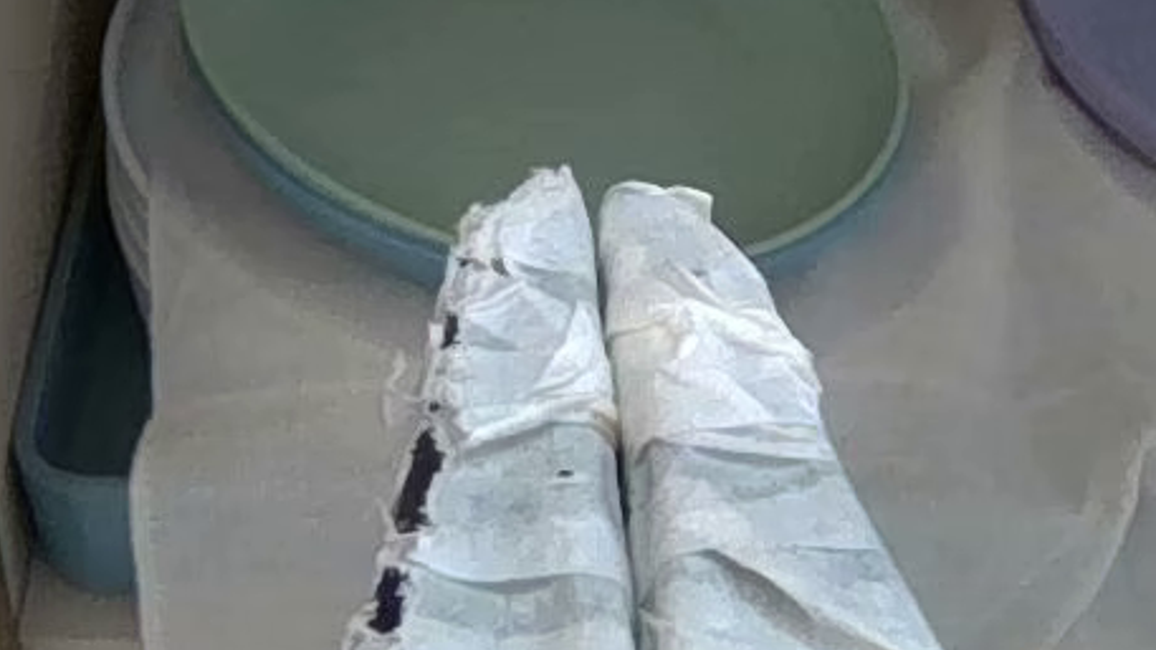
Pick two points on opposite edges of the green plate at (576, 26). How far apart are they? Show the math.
Actual span: about 18.8 cm
Opposite edges: (186, 32), (884, 22)
Apparent span = sqrt((884 - 186)^2 + (32 - 22)^2) = 698 px
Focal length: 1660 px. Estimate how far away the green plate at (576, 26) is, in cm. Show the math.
Depth = focal length * actual span / apparent span = 1660 * 18.8 / 698 = 44.7 cm
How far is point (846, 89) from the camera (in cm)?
43.2
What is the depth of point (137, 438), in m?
0.377
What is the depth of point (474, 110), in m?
0.422
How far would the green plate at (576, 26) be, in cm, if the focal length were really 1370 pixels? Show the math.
Depth = focal length * actual span / apparent span = 1370 * 18.8 / 698 = 36.9 cm
